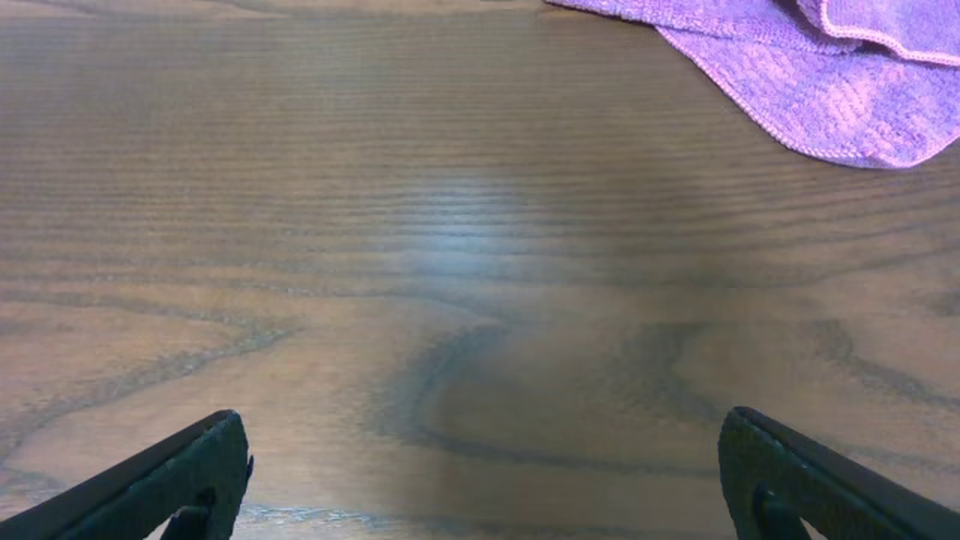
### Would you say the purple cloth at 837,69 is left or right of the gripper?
right

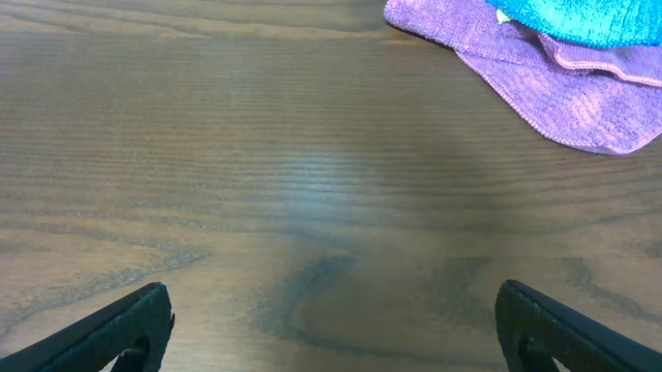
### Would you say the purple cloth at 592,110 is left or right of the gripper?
right

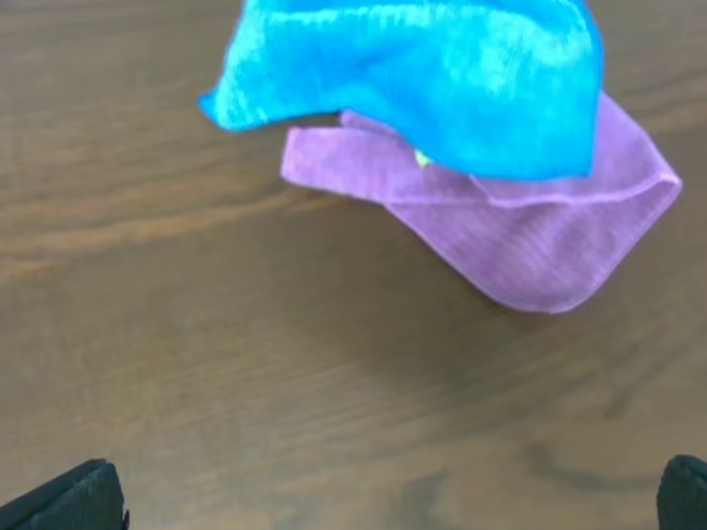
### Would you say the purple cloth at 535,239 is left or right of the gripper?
right

